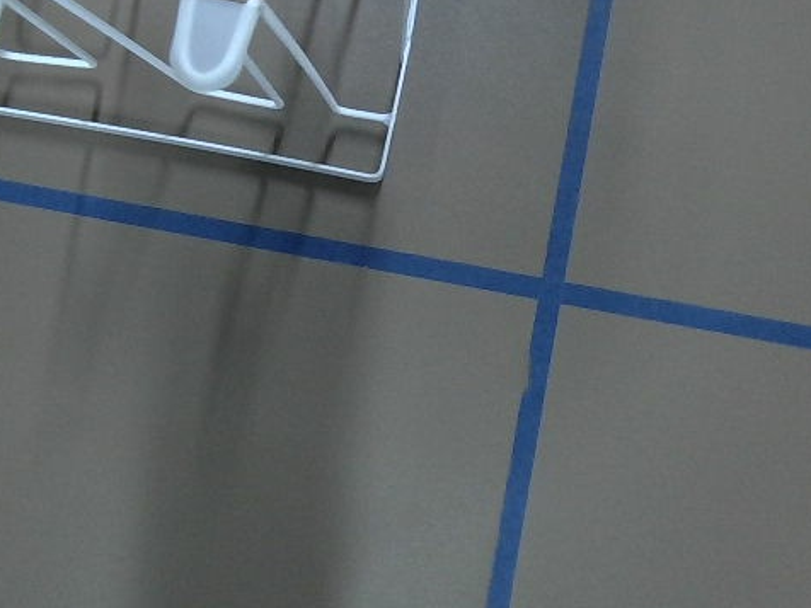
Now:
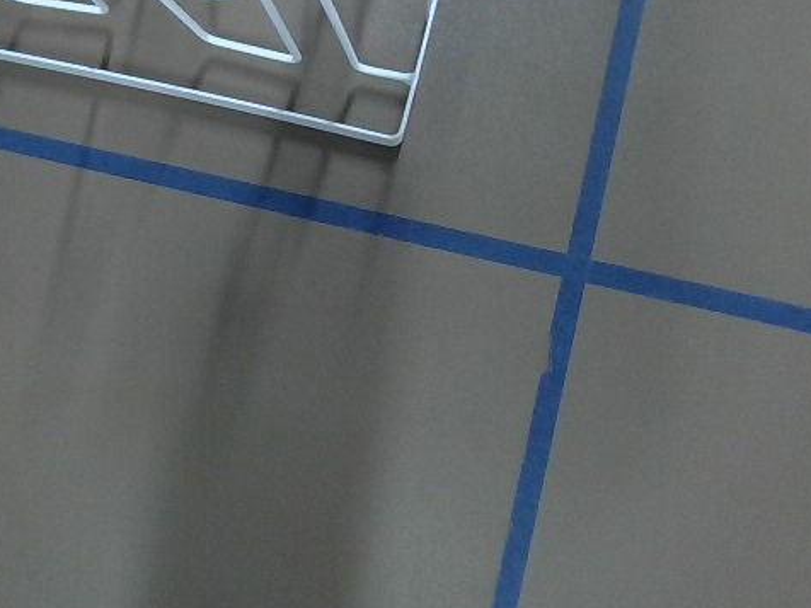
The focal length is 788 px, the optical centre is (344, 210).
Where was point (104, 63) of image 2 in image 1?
[95, 114]
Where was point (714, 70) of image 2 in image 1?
[673, 98]
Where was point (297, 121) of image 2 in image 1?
[282, 163]
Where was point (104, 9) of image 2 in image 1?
[92, 63]
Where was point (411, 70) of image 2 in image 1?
[388, 111]
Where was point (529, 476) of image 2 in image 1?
[515, 488]
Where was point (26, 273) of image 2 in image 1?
[30, 318]
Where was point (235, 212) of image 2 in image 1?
[228, 251]
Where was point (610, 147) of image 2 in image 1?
[579, 175]
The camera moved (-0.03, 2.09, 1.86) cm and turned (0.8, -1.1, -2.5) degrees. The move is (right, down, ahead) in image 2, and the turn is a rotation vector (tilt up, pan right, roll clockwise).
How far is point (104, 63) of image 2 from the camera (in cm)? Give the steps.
Same point in image 1: (95, 114)
Lens distortion: small
With the camera's turn undone = (95, 114) rotated by (-0.8, 1.1, 2.5) degrees = (116, 115)
Disparity in y = 115 − 63 = 52 px
Pixels from centre = 115 − 210 = -95 px
Depth = (focal length × move down − pixels from centre × move ahead) ÷ disparity = (788 × 2.09 − (-95) × 1.86) ÷ 52 = (1646.92 − (-176.7)) ÷ 52 = 1823.62 ÷ 52 = 35.1 cm
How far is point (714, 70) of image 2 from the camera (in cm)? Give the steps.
Same point in image 1: (673, 98)
Lens distortion: small
With the camera's turn undone = (673, 98) rotated by (-0.8, 1.1, 2.5) degrees = (695, 123)
Disparity in y = 123 − 70 = 53 px
Pixels from centre = 123 − 210 = -87 px
Depth = (focal length × move down − pixels from centre × move ahead) ÷ disparity = (788 × 2.09 − (-87) × 1.86) ÷ 53 = (1646.92 − (-161.82)) ÷ 53 = 1808.74 ÷ 53 = 34.1 cm
